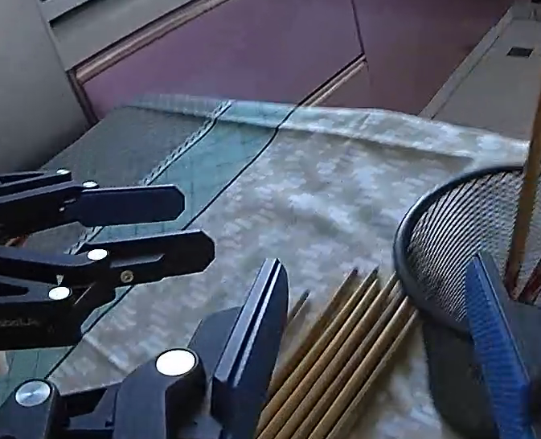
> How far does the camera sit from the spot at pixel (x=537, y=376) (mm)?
I'd say 71 mm.
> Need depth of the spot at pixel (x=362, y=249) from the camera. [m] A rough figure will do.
The depth is 0.31 m.
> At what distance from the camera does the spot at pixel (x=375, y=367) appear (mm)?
243 mm.
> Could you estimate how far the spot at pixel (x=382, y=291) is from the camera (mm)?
The depth is 277 mm.
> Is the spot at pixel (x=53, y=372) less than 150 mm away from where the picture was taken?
No
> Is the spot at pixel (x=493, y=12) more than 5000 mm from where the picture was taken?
No
